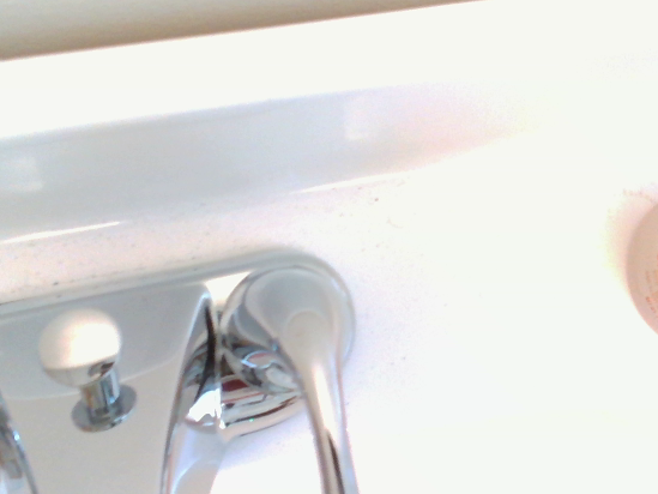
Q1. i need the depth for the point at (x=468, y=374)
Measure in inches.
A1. Approximately 10.0 inches

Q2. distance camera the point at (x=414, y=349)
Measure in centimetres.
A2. Approximately 25.1 centimetres

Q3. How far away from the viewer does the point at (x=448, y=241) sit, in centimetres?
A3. Approximately 25.4 centimetres

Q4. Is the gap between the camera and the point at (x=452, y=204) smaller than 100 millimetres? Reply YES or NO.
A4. NO

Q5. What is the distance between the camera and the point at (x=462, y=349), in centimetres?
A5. Approximately 25.4 centimetres

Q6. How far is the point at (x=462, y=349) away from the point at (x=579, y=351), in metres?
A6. Approximately 0.043 metres

